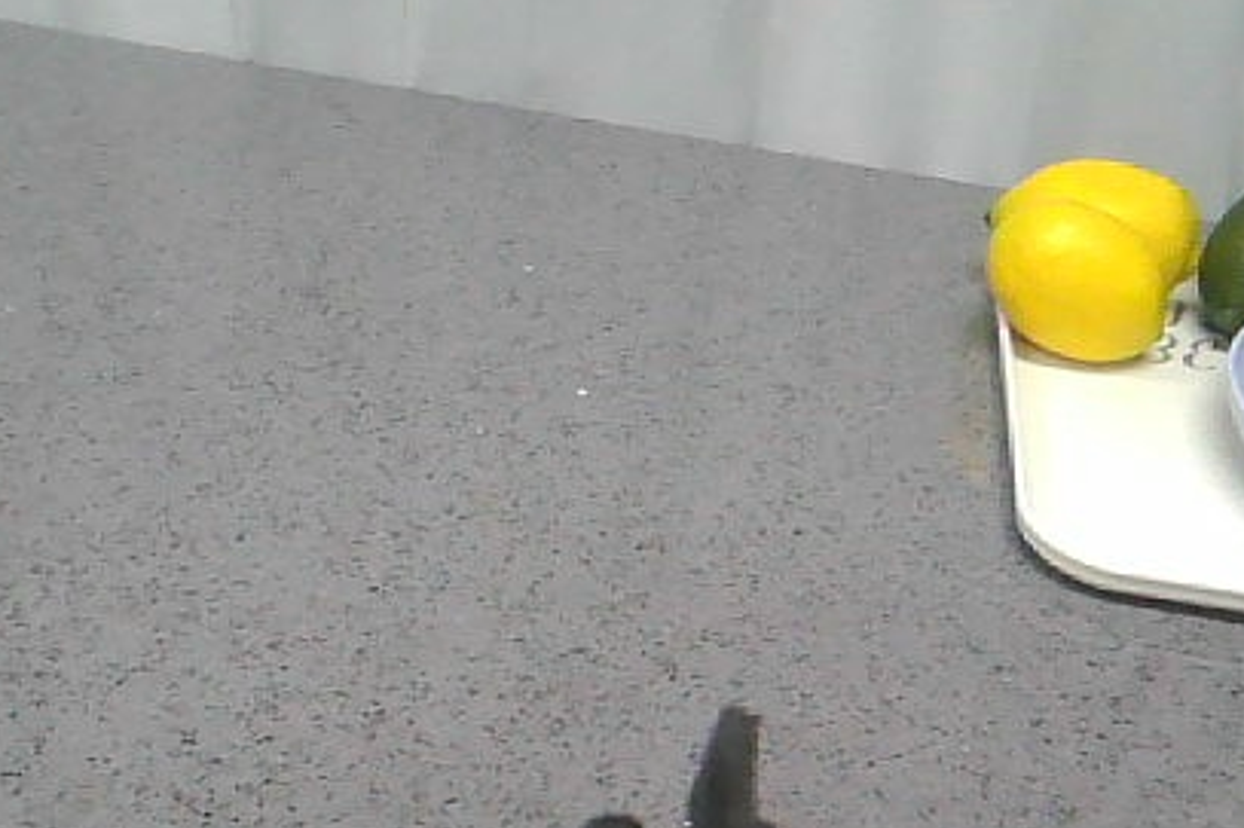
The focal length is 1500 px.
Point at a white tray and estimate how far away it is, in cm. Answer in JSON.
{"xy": [1138, 493], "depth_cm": 55.7}
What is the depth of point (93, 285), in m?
0.595
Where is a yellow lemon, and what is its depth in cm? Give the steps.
Location: (1077, 285)
Edges: (988, 246), (1166, 317)
Span in pixels = √((1166 − 988)² + (317 − 246)²) = 192 px
Physical span ≈ 7.8 cm
Distance = focal length × physical span ÷ span in pixels = 1500 × 7.8 ÷ 192 = 60.9 cm
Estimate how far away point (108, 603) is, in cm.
44.5
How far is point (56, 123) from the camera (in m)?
0.711
